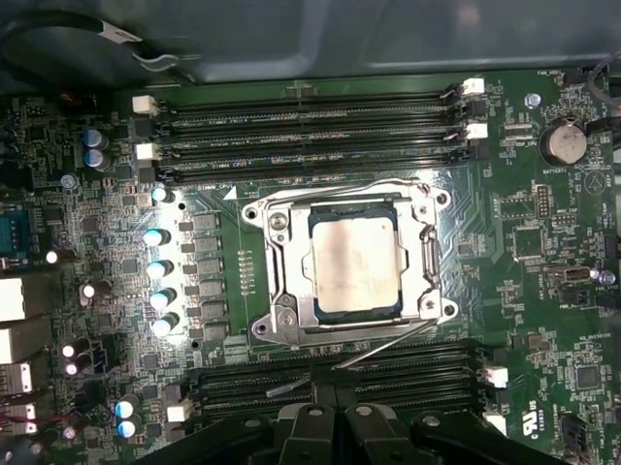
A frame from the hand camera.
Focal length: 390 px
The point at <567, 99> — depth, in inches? 7.9 in
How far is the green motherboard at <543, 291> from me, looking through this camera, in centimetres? 20.1 cm
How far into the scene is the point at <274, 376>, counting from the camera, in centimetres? 18.8 cm
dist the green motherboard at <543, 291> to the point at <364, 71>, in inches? 5.8 in
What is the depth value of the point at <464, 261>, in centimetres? 19.7 cm
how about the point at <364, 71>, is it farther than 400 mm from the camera no
